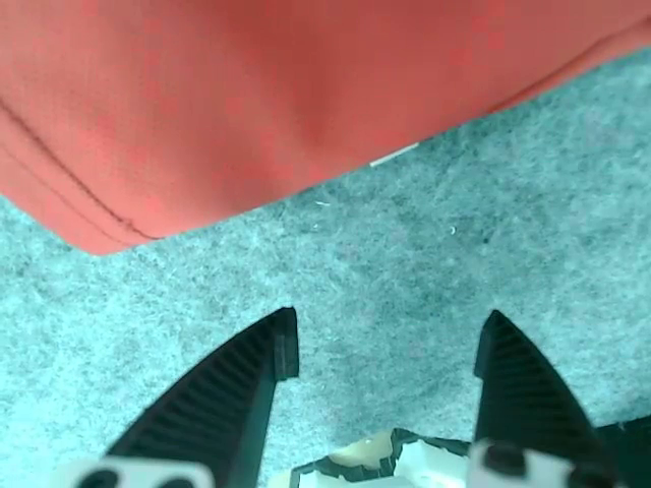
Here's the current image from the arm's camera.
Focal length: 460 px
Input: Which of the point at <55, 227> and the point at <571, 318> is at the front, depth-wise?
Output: the point at <55, 227>
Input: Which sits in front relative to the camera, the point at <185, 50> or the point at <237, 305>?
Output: the point at <185, 50>
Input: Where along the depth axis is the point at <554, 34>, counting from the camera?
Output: 10.9 centimetres
